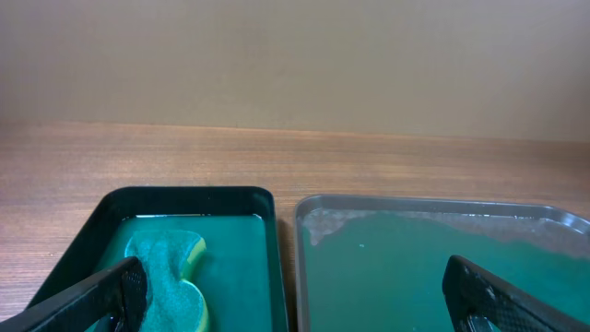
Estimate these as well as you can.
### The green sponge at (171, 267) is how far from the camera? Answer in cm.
26.0

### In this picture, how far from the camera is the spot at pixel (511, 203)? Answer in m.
0.425

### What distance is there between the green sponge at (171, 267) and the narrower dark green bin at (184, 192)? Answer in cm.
10.9

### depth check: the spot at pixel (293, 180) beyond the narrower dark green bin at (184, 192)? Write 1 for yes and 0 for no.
1

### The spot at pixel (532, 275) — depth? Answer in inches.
13.0

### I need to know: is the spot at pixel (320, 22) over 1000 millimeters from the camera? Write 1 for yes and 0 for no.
0

